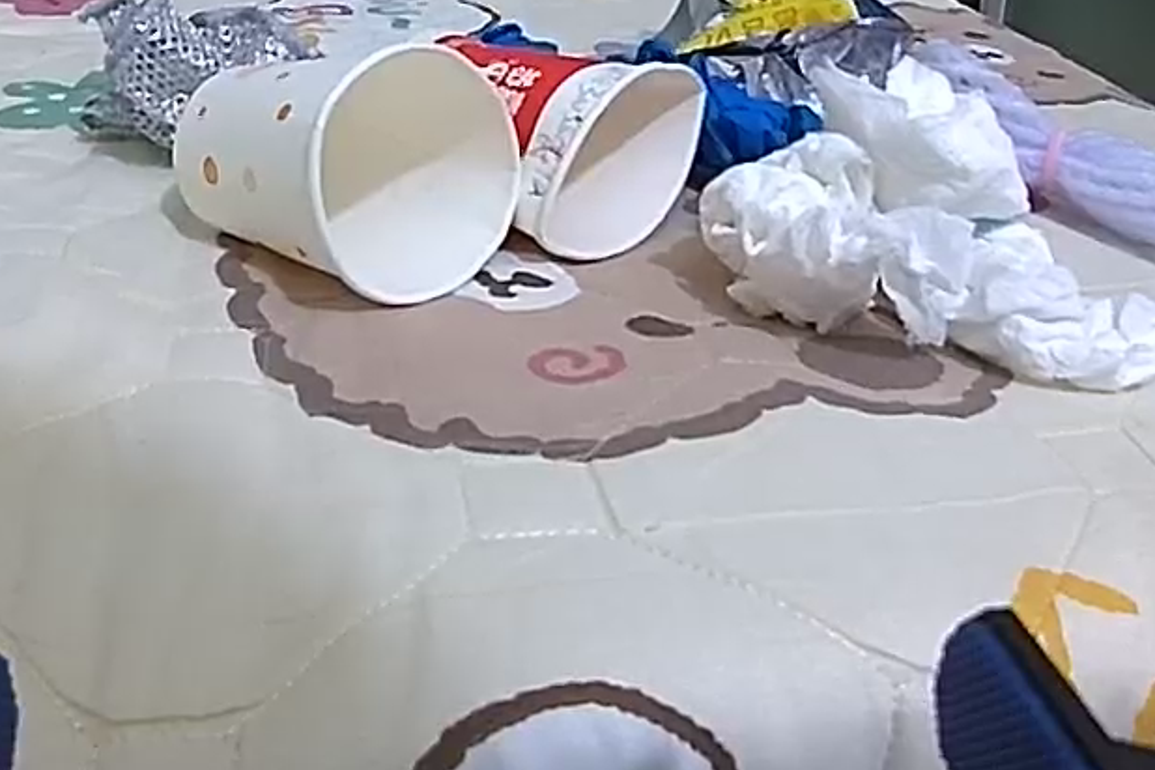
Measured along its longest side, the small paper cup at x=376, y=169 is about 9.7 cm.
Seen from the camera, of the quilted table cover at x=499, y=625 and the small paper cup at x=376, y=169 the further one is the small paper cup.
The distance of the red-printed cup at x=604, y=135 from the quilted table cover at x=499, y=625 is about 19.3 cm.
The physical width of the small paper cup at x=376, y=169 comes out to 6.4 cm.
